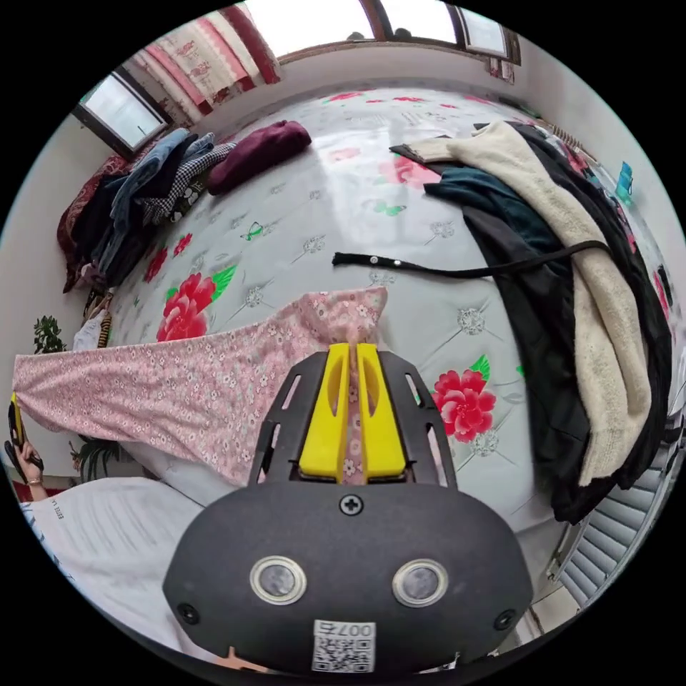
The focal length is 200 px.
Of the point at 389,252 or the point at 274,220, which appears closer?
the point at 389,252

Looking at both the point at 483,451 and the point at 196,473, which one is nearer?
the point at 483,451

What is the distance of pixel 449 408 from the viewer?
0.195m

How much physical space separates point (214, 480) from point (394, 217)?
0.484 metres

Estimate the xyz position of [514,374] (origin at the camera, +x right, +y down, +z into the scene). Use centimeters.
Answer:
(19.7, 2.9, 18.2)

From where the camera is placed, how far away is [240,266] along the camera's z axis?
0.304 metres

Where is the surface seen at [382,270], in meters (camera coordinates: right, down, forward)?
(0.049, -0.102, 0.243)

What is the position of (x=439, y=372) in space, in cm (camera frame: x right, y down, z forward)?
(10.5, 2.5, 20.5)

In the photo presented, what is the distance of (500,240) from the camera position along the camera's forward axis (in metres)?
0.192

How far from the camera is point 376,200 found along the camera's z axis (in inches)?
10.81

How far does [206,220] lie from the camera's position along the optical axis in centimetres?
39.9

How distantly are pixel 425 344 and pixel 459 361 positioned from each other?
0.141 ft

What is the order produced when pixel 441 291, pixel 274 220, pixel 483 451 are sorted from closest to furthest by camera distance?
pixel 483 451, pixel 441 291, pixel 274 220

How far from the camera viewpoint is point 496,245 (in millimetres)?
195

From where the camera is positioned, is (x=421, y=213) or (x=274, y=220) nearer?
(x=421, y=213)

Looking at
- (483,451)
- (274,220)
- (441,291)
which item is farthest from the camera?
(274,220)

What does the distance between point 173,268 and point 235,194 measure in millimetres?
258

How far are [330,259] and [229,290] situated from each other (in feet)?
0.592

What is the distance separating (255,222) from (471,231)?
0.385 metres

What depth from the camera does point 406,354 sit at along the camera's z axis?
21.6 cm

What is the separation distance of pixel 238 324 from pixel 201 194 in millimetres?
646

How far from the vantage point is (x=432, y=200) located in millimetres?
254

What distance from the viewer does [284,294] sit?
0.267 metres
